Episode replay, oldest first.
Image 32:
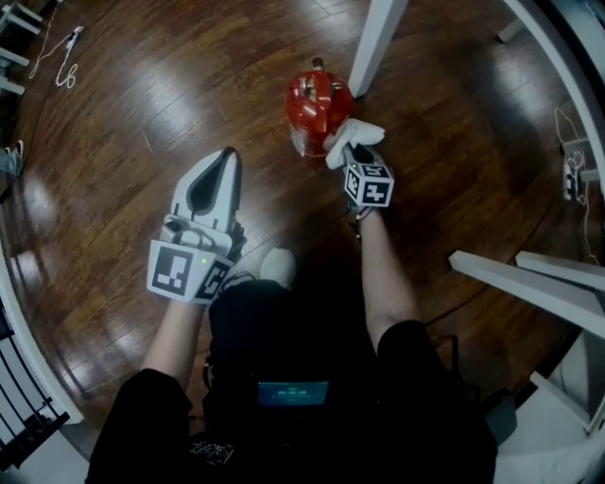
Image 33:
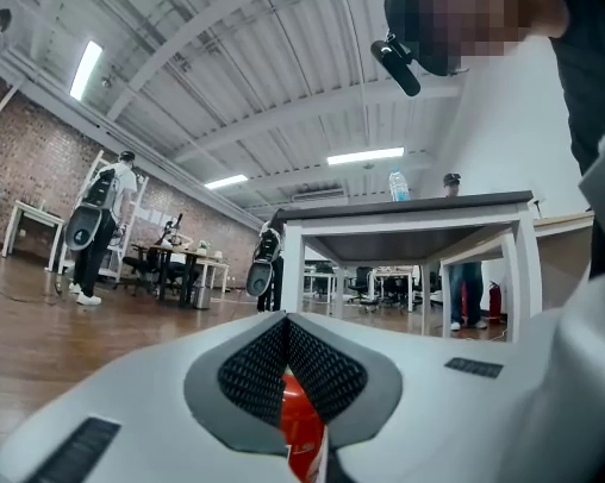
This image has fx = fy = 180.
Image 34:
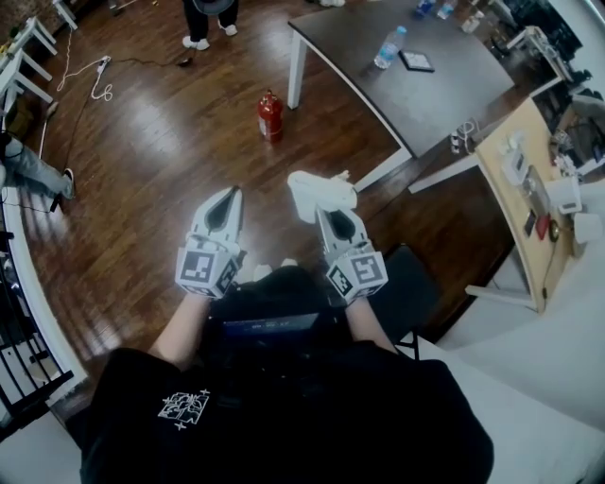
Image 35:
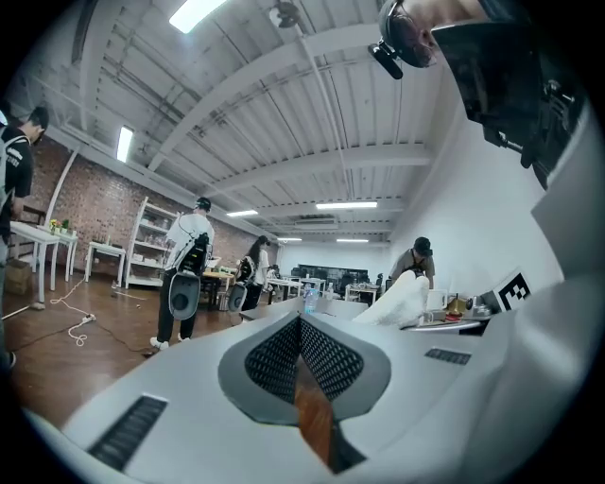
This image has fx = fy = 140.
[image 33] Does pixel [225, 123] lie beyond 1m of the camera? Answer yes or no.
Yes
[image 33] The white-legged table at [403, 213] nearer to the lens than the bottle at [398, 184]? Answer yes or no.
Yes
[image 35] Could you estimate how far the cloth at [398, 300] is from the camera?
That's 0.18m.
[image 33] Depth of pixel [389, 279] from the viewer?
I'd say 4.27m.
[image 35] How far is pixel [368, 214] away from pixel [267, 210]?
They're about 3.24m apart.
